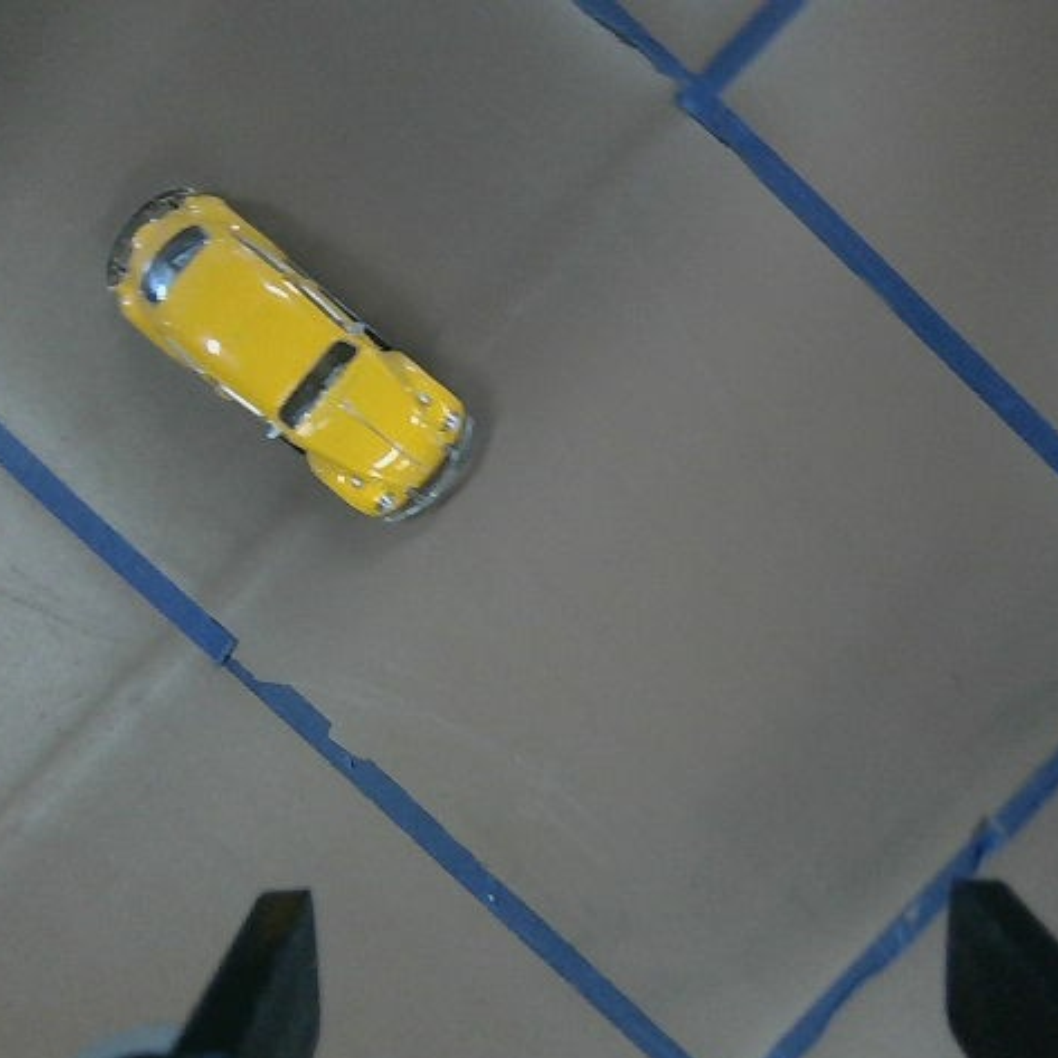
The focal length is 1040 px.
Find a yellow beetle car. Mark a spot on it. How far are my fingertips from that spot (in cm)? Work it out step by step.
Where the fingertips would meet: at (624, 911), depth ≈ 16.0 cm
Yellow beetle car: at (209, 289), depth ≈ 30.5 cm
Forward = object depth − fingertip depth = 30.5 − 16.0 = 14.5 cm
Right of the fingertips ≈ -11.1 cm
Down from the fingertips ≈ -13.0 cm
Distance = √(forward² + right² + down²) = √(14.5² + (-11.1)² + (-13.0)²) = 22.4 cm
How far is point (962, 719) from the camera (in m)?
0.355
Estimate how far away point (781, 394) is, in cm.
34.9
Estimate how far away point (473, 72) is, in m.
0.342
